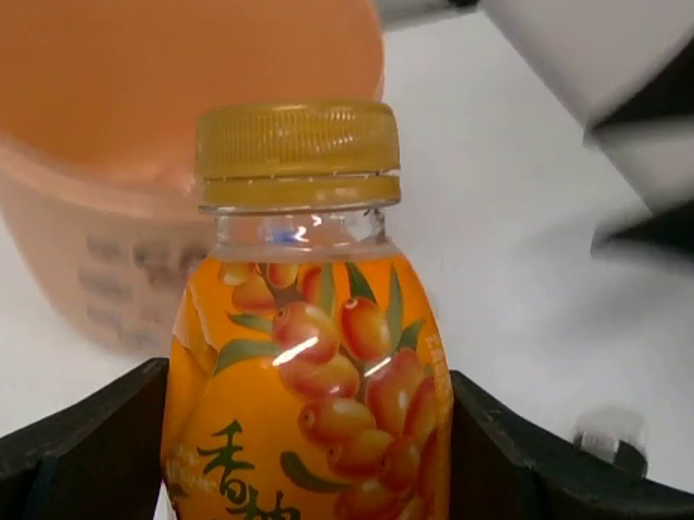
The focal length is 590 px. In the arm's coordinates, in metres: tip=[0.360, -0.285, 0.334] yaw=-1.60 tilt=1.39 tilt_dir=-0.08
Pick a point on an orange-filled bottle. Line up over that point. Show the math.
Orange-filled bottle: at (308, 417)
Spot straight below the gripper: (303, 379)
Error right in the picture: about -0.007 m
Error up in the picture: about -0.024 m
Picture right, in the arm's axes = (cos(yaw), sin(yaw)) = (cos(-1.60), sin(-1.60)) = (-0.029, -1.000)
Picture up, in the arm's axes = (-sin(yaw), cos(yaw)) = (1.000, -0.029)
Move = error right * picture right + error up * picture up = -0.007 * (-0.029, -1.000) + (-0.024) * (1.000, -0.029) = (-0.024, 0.008) m
Target = tip + move = (0.360, -0.285) + (-0.024, 0.008) = (0.336, -0.277) m
Length of the move = sqrt((-0.024)^2 + 0.008^2) = 0.025 m
Lined up before the move (within 0.02 m)? 0.025 >= 0.02, so no
